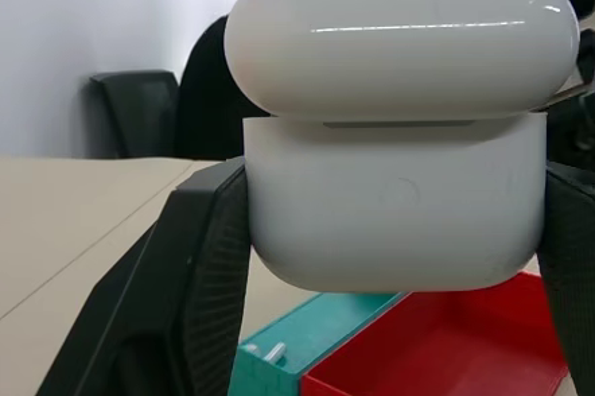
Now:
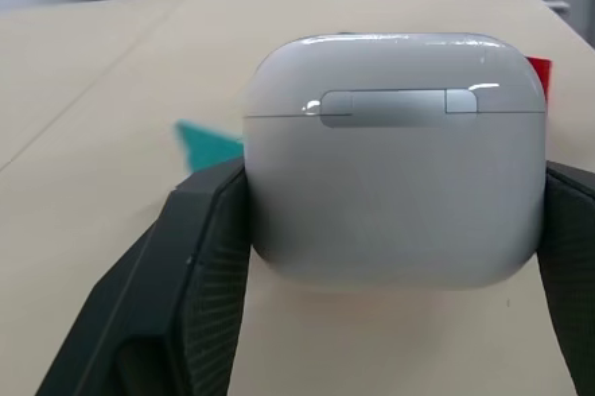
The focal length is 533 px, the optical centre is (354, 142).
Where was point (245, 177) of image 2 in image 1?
on the gripper
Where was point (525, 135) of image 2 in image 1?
moved
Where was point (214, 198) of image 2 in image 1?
on the gripper
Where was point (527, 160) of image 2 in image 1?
moved
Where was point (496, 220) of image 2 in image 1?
moved
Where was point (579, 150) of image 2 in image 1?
hidden
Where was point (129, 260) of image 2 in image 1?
on the gripper
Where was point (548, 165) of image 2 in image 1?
on the gripper
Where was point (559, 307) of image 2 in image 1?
on the gripper
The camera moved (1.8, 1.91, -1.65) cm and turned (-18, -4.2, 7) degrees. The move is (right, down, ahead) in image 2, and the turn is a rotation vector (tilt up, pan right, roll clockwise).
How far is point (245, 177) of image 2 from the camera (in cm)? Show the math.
In image 1: it moves with the camera, so can't triangulate
Depth ≈ 9.1 cm
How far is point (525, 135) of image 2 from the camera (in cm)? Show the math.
In image 1: it moved, so can't triangulate
Depth ≈ 8.4 cm
